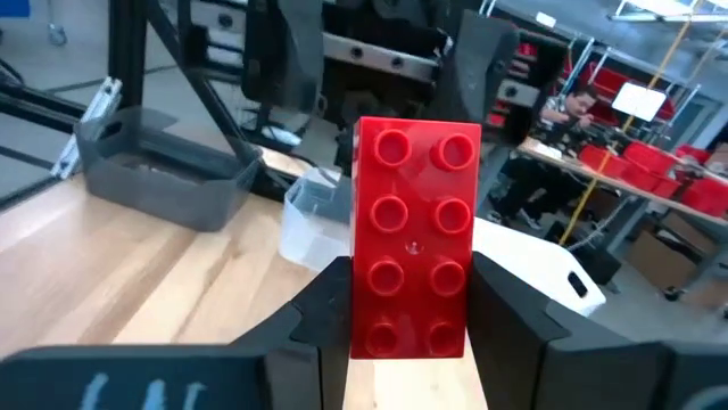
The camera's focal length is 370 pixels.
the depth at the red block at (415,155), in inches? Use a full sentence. The red block at (415,155) lies at roughly 3.6 inches from the camera.
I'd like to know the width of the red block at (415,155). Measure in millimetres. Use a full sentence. The true width of the red block at (415,155) is 30 millimetres.
